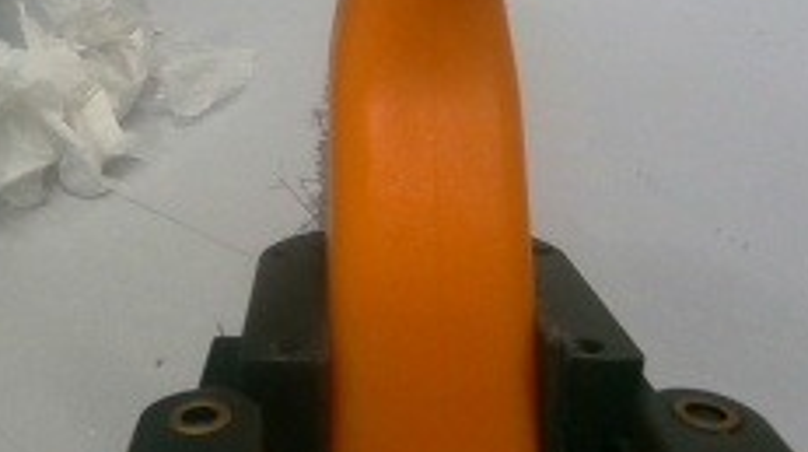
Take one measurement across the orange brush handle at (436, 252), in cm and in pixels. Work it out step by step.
True size ≈ 2.2 cm
Opposite edges: (334, 252), (529, 252)
Size in pixels = 529 - 334 = 195 px
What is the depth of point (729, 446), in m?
0.067
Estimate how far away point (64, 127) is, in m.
0.297
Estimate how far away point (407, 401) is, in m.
0.079
